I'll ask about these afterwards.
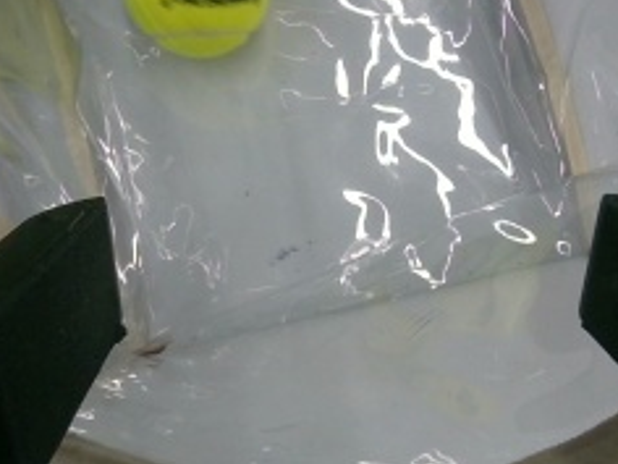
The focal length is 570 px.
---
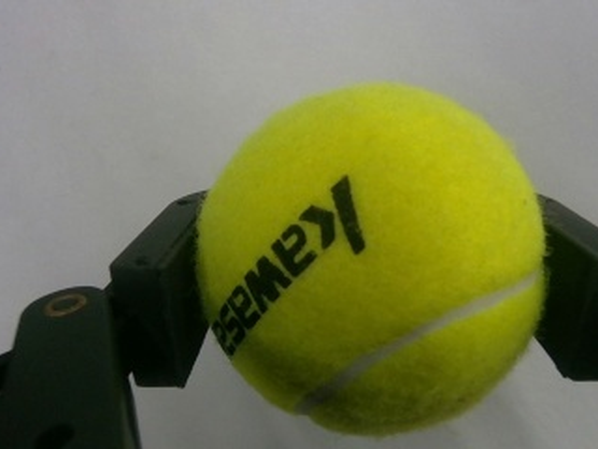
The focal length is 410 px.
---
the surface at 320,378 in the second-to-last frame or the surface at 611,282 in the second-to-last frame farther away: the surface at 320,378 in the second-to-last frame
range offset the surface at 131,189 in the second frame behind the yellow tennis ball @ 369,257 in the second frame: 104mm
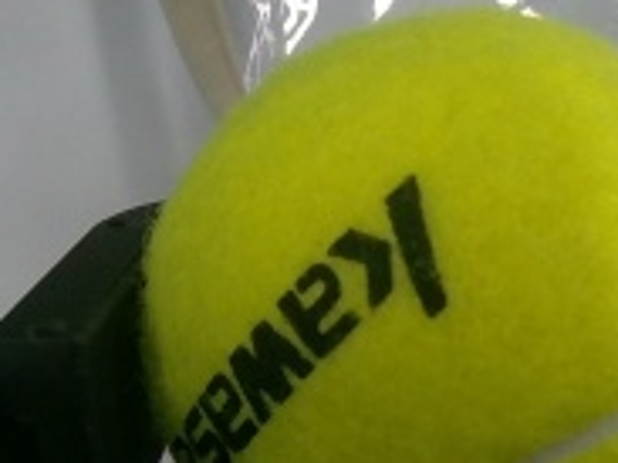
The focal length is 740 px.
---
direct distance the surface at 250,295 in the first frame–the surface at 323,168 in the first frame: 75mm
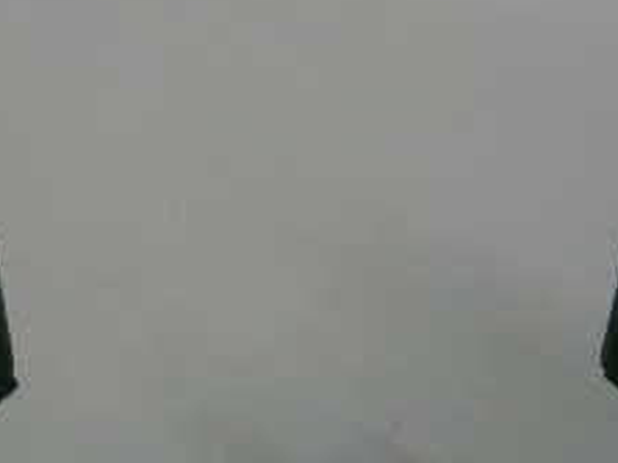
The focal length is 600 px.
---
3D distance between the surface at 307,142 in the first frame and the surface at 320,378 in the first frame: 121mm
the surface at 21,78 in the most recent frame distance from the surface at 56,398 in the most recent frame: 173mm
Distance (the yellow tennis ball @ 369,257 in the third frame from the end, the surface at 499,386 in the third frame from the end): 111mm
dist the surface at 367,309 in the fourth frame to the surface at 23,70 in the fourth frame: 203mm
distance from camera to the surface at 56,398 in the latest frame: 149mm
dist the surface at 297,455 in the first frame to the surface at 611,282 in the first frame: 225mm
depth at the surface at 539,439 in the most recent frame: 138mm
